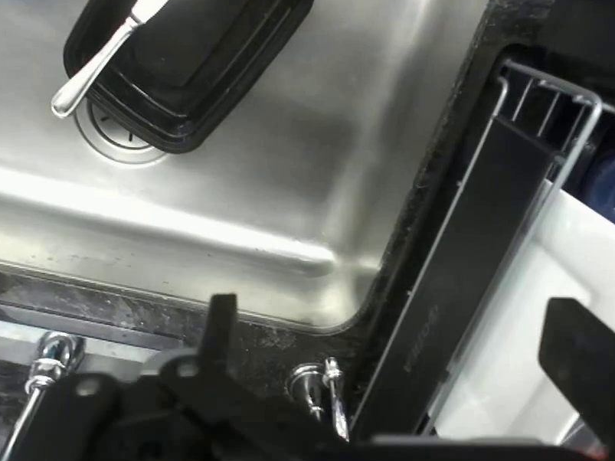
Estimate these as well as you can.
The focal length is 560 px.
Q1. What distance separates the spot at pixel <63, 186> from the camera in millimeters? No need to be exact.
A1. 602 mm

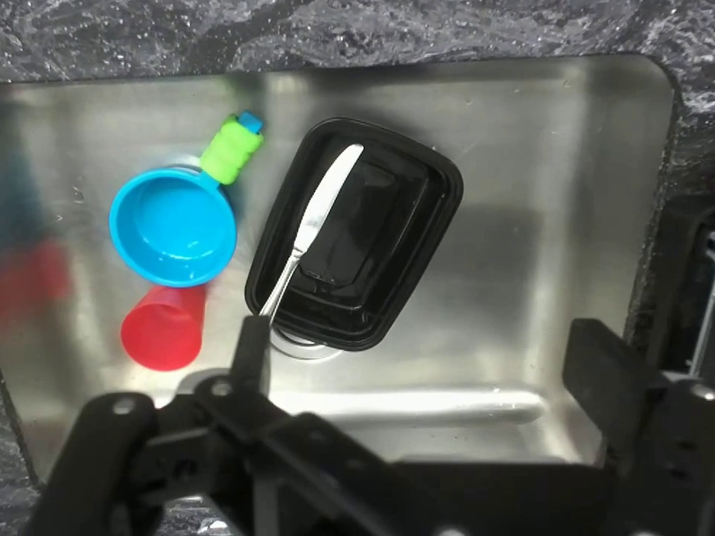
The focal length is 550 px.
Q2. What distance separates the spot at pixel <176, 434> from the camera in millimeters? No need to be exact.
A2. 108 mm

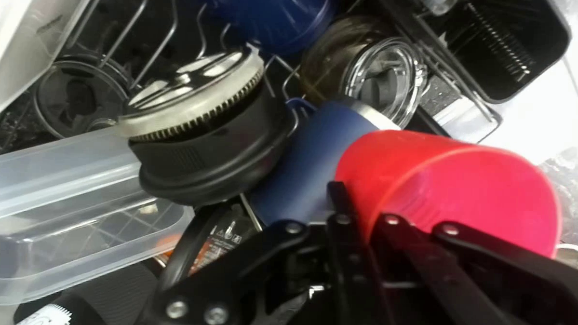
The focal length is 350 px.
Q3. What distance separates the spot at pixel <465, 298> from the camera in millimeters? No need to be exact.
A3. 81 mm

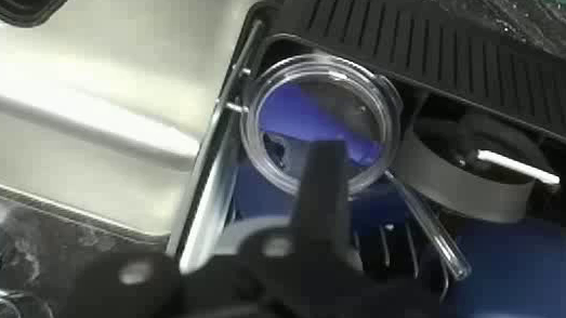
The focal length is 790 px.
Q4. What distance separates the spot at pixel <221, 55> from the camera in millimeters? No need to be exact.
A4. 801 mm

